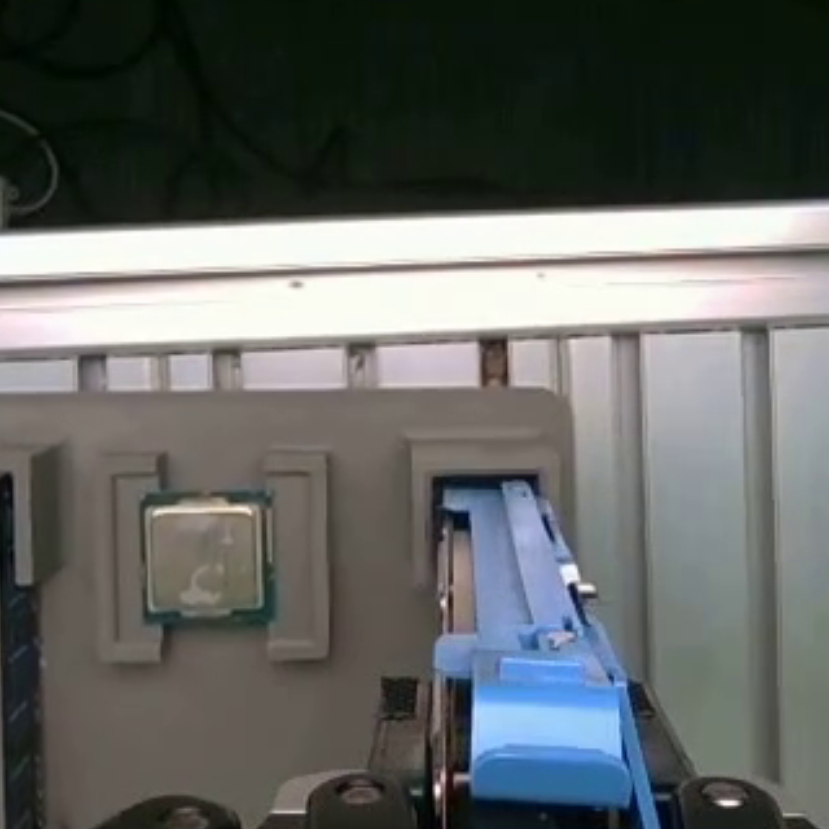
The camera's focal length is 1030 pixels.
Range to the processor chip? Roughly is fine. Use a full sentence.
The distance between the camera and the processor chip comes out to 287 mm.
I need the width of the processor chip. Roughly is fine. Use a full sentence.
The processor chip is roughly 35 mm across.
